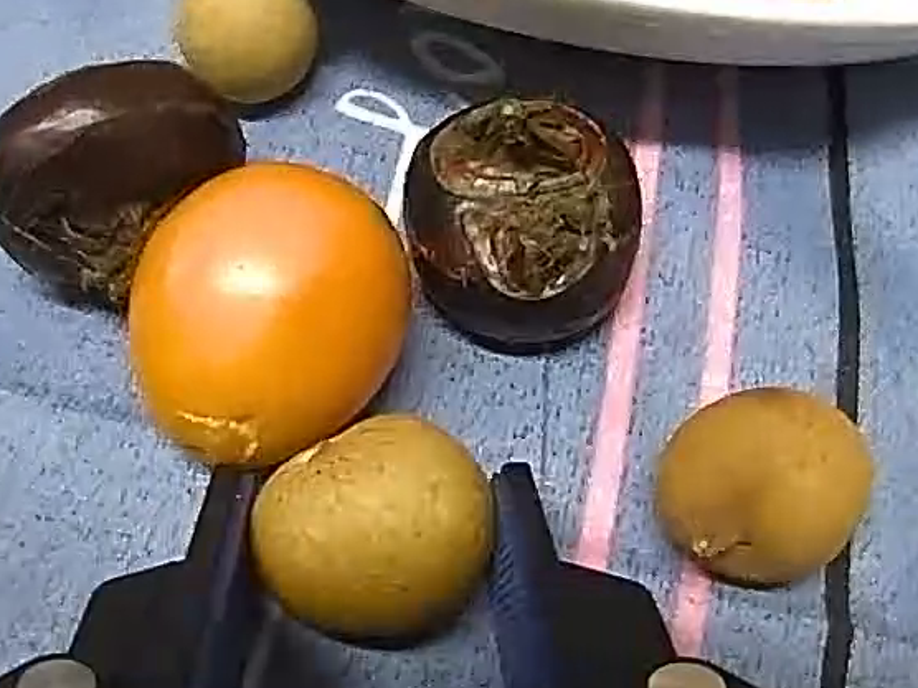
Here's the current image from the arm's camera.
### Which would survive longer if the image were gradually cropped from the right: the orange fruit @ (271, 296) or the dark brown fruit @ (88, 162)?
the dark brown fruit

### In a top-bottom mirrored copy of this photo, which side shows the dark brown fruit @ (88, 162), left or right?
left

